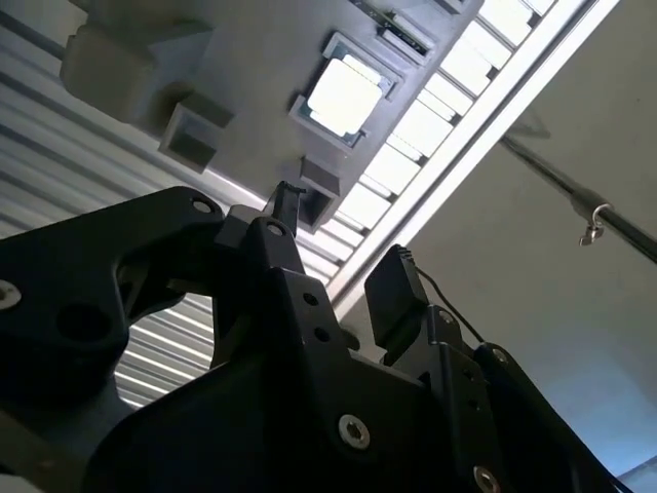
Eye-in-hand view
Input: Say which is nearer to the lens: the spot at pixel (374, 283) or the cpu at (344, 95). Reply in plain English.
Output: Measured from the camera, the closer of the spot at pixel (374, 283) and the cpu at (344, 95) is the spot at pixel (374, 283).
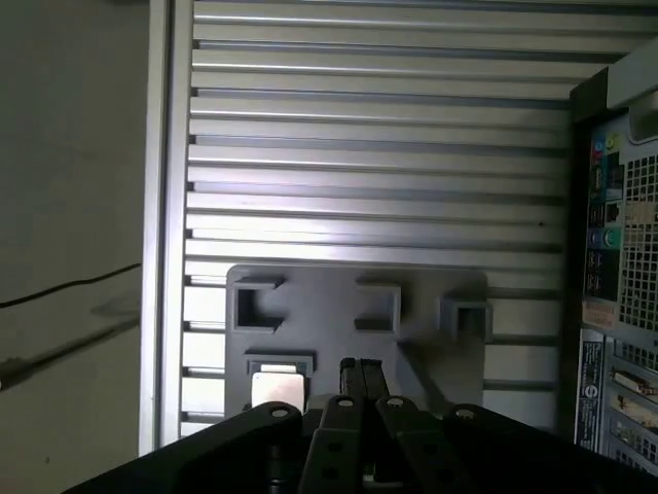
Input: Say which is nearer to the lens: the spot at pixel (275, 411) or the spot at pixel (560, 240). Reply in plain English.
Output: Measured from the camera, the closer of the spot at pixel (275, 411) and the spot at pixel (560, 240) is the spot at pixel (275, 411).
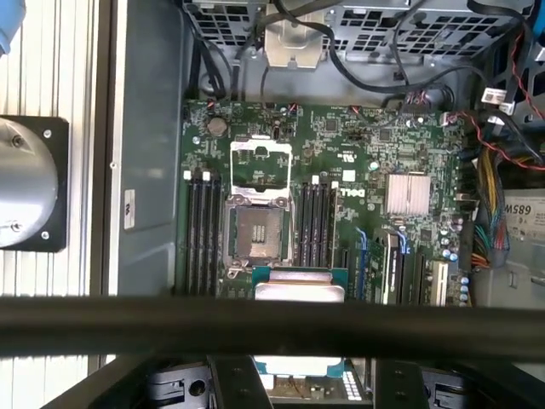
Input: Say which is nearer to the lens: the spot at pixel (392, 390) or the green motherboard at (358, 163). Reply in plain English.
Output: Measured from the camera, the closer of the spot at pixel (392, 390) and the green motherboard at (358, 163) is the spot at pixel (392, 390).
